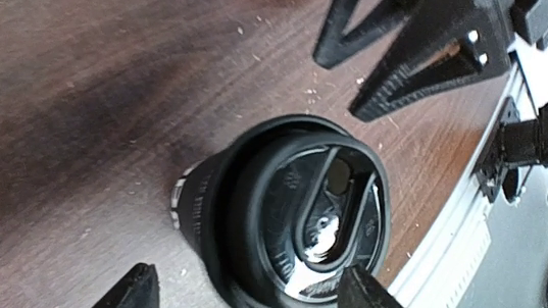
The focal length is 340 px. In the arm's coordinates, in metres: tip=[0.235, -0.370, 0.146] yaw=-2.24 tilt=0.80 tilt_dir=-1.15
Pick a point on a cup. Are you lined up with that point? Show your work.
Cup: at (288, 208)
Going straight down, the gripper lands at: (227, 272)
Offset right in the image ~ 0.019 m
Offset up in the image ~ 0.023 m
Image right, in the arm's axes = (cos(yaw), sin(yaw)) = (cos(-2.24), sin(-2.24)) = (-0.620, -0.784)
Image up, in the arm's axes = (-sin(yaw), cos(yaw)) = (0.784, -0.620)
Move = offset right * image right + offset up * image up = 0.019 * (-0.620, -0.784) + 0.023 * (0.784, -0.620) = (0.006, -0.029) m
New position = tip + move = (0.235, -0.370) + (0.006, -0.029) = (0.241, -0.399) m
Distance to move = sqrt(0.006**2 + (-0.029)**2) = 0.030 m
Lined up (within 0.02 m)? 0.030 >= 0.02, so no
